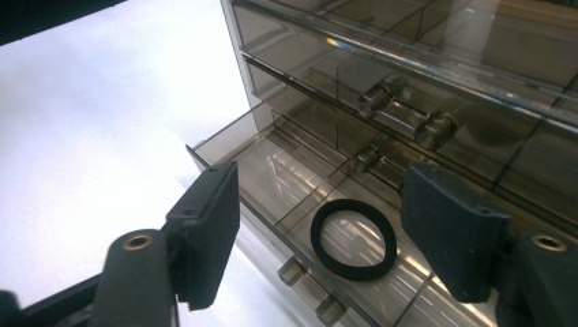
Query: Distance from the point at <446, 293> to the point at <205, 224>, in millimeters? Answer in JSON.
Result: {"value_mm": 133}
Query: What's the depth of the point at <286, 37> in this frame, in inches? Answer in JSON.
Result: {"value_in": 5.5}
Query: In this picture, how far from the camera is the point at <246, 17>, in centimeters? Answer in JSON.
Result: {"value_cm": 15.4}
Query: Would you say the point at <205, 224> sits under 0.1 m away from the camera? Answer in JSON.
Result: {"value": true}
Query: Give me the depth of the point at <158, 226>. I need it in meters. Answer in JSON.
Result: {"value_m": 0.188}
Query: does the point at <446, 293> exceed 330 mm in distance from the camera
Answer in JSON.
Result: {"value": false}
